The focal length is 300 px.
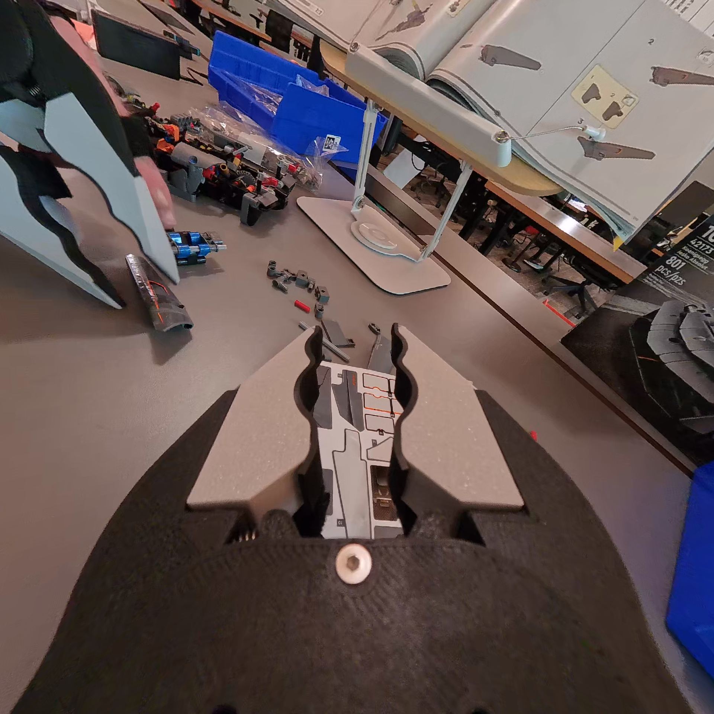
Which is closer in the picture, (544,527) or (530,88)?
(544,527)

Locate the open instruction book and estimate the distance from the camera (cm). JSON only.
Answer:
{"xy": [541, 77], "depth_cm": 28.1}

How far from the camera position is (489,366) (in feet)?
1.141

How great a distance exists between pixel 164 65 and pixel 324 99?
331mm

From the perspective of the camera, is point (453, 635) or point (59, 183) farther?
point (59, 183)

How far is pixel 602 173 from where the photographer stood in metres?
0.276

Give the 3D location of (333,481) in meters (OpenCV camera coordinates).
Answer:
(-0.014, 0.075, 0.180)

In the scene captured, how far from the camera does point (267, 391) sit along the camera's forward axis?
0.301 feet

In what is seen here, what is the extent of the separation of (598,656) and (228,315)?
256mm

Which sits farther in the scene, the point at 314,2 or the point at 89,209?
the point at 314,2

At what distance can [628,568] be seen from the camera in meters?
0.232

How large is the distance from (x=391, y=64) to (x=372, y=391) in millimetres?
333

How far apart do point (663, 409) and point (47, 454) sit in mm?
610

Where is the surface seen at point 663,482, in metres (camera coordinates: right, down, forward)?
(0.337, 0.138, 0.329)

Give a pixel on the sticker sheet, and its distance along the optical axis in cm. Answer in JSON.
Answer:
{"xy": [359, 425], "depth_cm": 21.4}

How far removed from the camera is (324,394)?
21.9 centimetres

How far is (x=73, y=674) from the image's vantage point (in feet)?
0.135

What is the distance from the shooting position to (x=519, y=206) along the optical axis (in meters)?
1.462

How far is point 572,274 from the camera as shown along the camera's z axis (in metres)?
3.937
